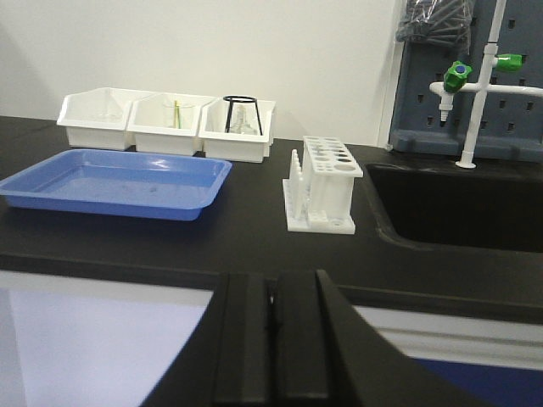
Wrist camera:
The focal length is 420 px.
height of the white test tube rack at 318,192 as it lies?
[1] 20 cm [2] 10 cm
2

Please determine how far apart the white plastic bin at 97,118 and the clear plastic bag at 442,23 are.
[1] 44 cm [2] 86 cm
2

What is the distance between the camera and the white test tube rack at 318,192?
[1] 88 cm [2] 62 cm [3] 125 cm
2

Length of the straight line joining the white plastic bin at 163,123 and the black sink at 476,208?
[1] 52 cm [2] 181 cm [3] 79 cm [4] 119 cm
3

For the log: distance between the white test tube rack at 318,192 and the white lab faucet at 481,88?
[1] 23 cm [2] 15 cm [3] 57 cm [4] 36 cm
3

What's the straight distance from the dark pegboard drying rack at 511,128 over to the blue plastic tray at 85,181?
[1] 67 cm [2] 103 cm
2

